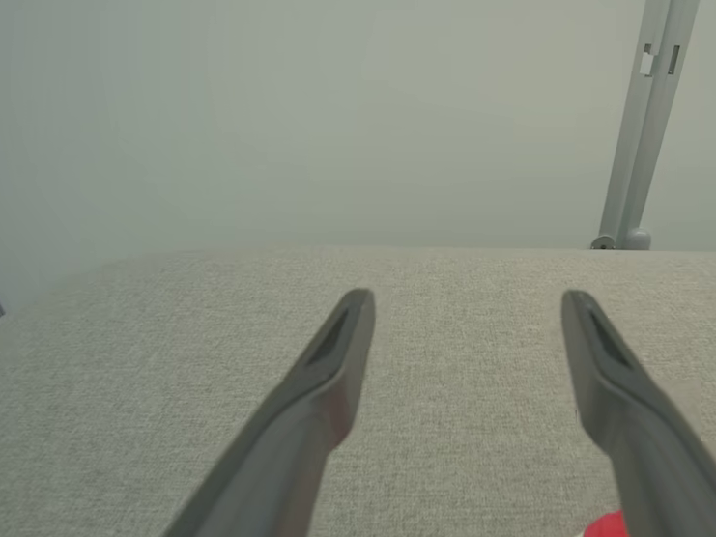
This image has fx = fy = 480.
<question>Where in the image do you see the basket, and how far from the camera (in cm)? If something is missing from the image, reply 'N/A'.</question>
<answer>N/A</answer>
<question>Of the spot at (550, 309) and the spot at (656, 235), which lies nearer to the camera?</question>
<answer>The spot at (550, 309)</answer>
<question>Estimate the distance between the camera and the spot at (68, 13). Use cm.</question>
<answer>62.5 centimeters</answer>
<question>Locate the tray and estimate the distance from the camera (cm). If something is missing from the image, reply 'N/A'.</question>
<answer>N/A</answer>
